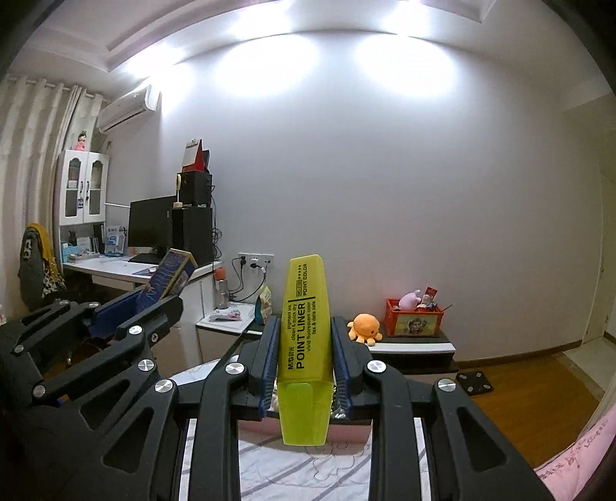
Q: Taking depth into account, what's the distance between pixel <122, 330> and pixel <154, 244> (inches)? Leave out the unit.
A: 64.4
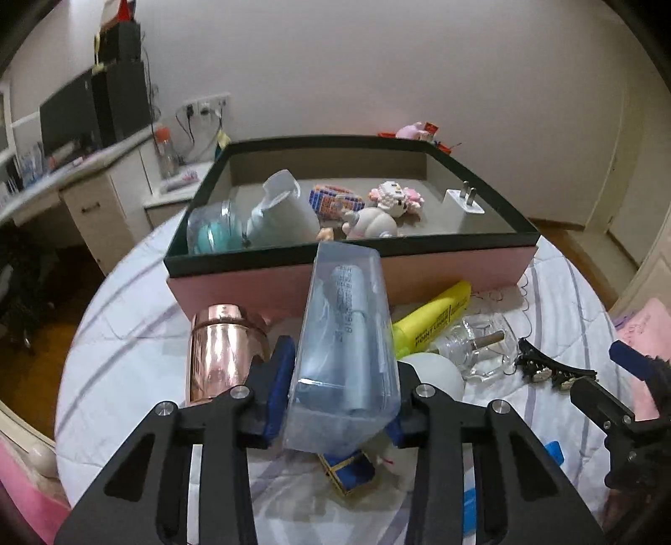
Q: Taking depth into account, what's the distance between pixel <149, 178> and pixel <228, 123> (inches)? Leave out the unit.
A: 17.9
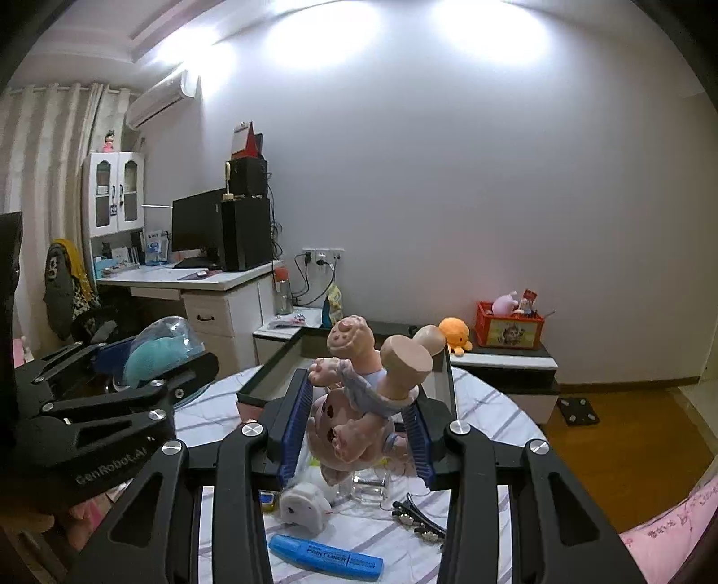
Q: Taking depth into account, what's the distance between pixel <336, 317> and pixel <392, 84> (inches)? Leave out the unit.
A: 50.9
